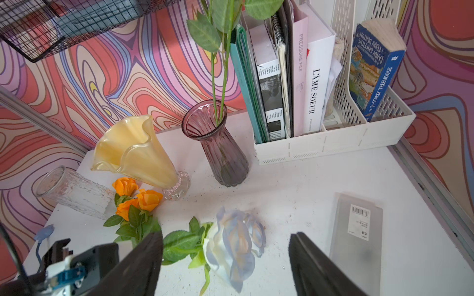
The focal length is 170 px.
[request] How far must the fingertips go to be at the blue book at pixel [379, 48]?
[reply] 0.432 m
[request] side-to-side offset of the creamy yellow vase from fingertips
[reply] Left by 0.196 m
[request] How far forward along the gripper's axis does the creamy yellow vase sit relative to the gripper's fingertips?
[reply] 0.219 m
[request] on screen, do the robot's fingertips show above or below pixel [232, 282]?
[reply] Above
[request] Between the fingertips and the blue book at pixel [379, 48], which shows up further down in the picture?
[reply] The fingertips
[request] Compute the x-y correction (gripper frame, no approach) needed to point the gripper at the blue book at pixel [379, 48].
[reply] Right by 0.287 m, up by 0.105 m
